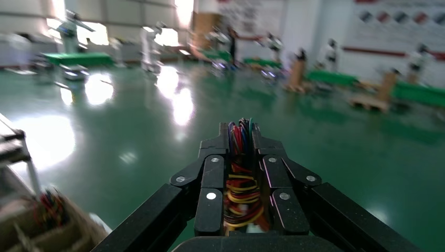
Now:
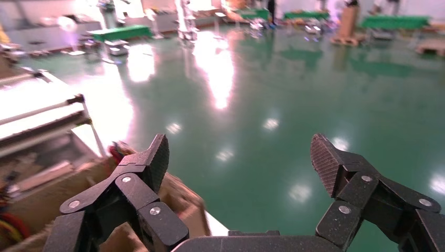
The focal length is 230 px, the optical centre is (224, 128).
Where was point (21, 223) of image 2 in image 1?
out of view
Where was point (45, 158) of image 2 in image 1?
out of view
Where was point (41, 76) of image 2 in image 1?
out of view
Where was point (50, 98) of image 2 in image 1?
out of view
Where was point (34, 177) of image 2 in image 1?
out of view
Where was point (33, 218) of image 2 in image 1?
out of view
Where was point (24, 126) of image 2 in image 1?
out of view
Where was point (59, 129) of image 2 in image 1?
out of view
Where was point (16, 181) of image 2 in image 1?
out of view
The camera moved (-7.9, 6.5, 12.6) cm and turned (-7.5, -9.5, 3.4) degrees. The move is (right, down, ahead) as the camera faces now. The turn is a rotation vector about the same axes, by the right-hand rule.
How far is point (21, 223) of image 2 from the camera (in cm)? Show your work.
In image 1: out of view, so can't triangulate
Depth ≈ 41.8 cm
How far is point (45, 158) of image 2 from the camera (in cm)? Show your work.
In image 1: out of view, so can't triangulate
Depth ≈ 137.3 cm
